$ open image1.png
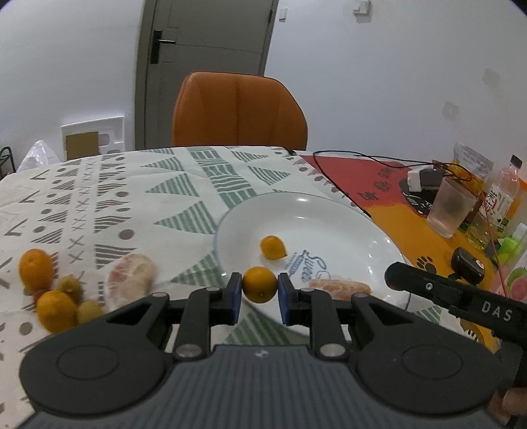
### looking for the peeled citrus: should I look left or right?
Left.

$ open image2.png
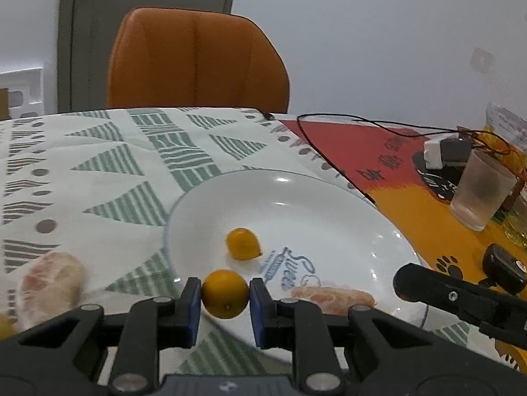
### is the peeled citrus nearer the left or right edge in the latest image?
Left.

